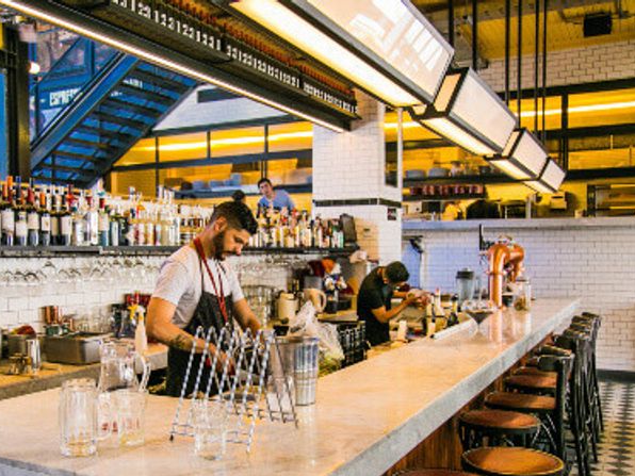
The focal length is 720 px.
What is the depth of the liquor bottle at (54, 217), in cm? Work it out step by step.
Edges: (53, 190), (52, 244)
Real span ≈ 34.7 cm
Span in the image = √((53 − 52)² + (244 − 190)²) = 54 px
Depth = focal length × real span / span in the image = 720 × 34.7 / 54 = 462.7 cm
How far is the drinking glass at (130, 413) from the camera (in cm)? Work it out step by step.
Edges: (128, 388), (128, 446)
Real span ≈ 16.0 cm
Span in the image = 446 − 388 = 58 px
Depth = focal length × real span / span in the image = 720 × 16.0 / 58 = 198.6 cm
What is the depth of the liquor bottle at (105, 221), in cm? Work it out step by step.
Edges: (103, 201), (102, 246)
Real span ≈ 30.9 cm
Span in the image = √((103 − 102)² + (246 − 201)²) = 45 px
Depth = focal length × real span / span in the image = 720 × 30.9 / 45 = 494.4 cm
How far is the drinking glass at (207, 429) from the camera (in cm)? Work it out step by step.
Edges: (208, 399), (208, 459)
Real span ≈ 15.9 cm
Span in the image = 459 − 399 = 60 px
Depth = focal length × real span / span in the image = 720 × 15.9 / 60 = 190.8 cm
